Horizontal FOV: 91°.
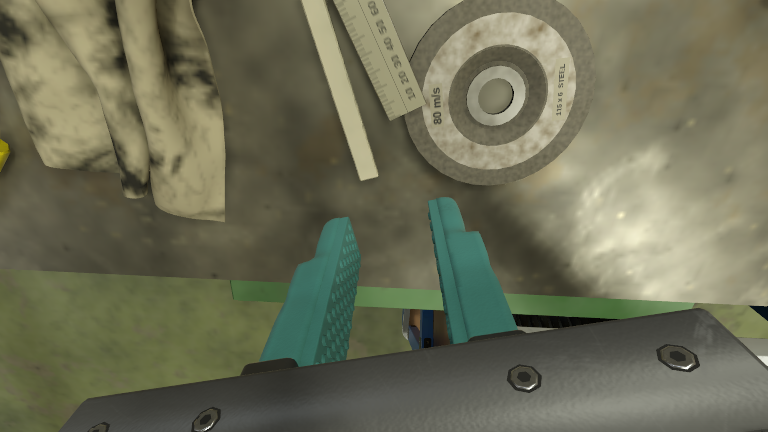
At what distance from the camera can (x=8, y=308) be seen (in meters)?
1.515

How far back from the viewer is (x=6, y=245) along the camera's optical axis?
297 mm

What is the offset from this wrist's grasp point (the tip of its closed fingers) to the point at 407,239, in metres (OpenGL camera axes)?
(0.014, -0.012, -0.135)

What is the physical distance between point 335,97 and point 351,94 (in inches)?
0.40

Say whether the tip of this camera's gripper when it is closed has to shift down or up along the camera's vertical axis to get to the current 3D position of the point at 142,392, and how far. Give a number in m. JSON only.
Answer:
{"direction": "down", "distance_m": 0.027}

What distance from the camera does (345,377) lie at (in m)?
0.063

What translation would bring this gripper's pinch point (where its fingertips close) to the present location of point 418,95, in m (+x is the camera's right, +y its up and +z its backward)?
(0.017, 0.078, -0.076)

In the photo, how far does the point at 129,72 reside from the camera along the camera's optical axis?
0.201m

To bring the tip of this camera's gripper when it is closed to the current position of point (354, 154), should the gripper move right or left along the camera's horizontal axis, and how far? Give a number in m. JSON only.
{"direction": "left", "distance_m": 0.023}

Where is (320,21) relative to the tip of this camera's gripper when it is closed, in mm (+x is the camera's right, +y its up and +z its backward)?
(-40, 116, -63)

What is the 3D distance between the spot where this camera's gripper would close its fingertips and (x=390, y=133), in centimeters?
11.5

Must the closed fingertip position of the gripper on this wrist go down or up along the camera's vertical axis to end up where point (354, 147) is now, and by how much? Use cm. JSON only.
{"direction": "up", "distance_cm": 5.0}

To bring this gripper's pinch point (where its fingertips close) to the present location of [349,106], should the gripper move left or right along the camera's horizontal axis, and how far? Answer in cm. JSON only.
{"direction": "left", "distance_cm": 2.5}

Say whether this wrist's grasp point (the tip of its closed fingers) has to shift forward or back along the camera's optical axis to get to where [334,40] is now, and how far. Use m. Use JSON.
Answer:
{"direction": "forward", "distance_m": 0.068}

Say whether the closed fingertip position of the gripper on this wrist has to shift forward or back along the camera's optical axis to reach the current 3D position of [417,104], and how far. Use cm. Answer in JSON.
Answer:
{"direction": "forward", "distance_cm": 7.9}

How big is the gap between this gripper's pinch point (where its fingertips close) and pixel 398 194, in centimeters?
12.0

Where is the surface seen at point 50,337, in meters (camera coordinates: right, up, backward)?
(-1.388, -0.506, -1.582)

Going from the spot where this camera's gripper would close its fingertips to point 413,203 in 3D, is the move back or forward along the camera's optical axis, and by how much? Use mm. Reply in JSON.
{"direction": "forward", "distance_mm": 121}

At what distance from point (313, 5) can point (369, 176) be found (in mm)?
106
